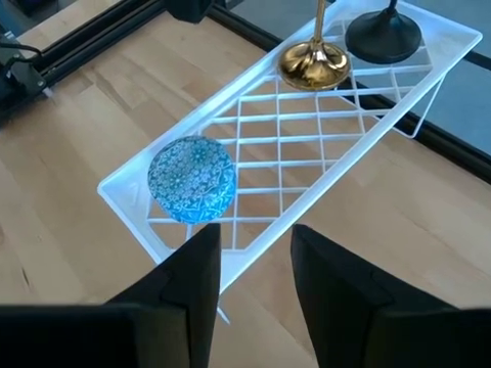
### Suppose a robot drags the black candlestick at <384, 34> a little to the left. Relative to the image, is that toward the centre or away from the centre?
toward the centre

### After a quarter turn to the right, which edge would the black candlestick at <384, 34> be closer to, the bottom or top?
bottom

